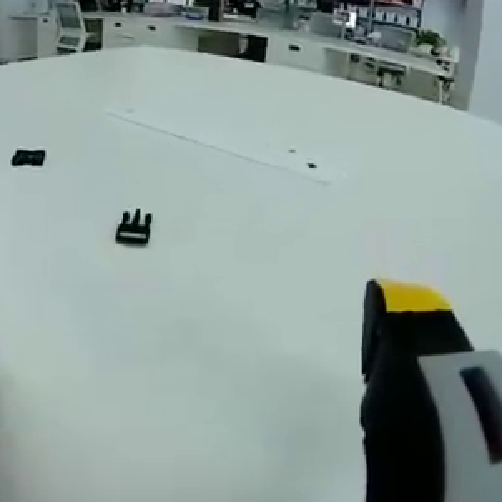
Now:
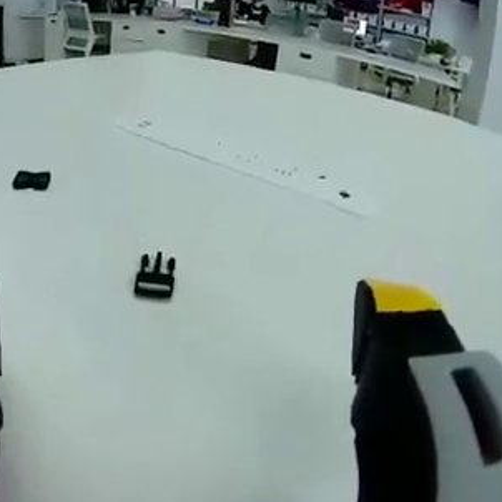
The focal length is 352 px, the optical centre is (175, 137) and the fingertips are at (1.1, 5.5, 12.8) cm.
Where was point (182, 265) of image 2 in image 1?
[158, 221]
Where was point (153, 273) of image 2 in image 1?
[132, 225]
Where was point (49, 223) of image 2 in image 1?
[42, 199]
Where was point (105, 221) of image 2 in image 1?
[93, 190]
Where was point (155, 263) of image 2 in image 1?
[134, 217]
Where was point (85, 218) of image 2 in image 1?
[75, 189]
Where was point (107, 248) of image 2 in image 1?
[96, 220]
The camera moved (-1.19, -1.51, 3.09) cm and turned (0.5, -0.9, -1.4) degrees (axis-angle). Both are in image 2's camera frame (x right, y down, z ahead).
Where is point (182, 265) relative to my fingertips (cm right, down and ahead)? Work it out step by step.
Same point in image 1: (158, 221)
Lens distortion: too large to triangulate
Estimated depth: about 19.2 cm
Right of the camera: about 0.4 cm
Down from the camera: about 7.3 cm
Offset = (right, down, depth) - fingertips = (0.4, 7.3, 19.2) - (1.1, 5.5, 12.8) = (-0.7, 1.8, 6.4) cm
If I closed now, would that point be between the fingertips? no
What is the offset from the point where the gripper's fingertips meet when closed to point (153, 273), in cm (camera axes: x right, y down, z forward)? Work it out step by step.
Same point in image 1: (132, 225)
Lens distortion: too large to triangulate
Estimated depth: about 17.6 cm
Right of the camera: about -1.1 cm
Down from the camera: about 7.2 cm
Offset = (right, down, depth) - fingertips = (-1.1, 7.2, 17.6) - (1.1, 5.5, 12.8) = (-2.2, 1.7, 4.8) cm
If I closed now, would that point be between the fingertips? no
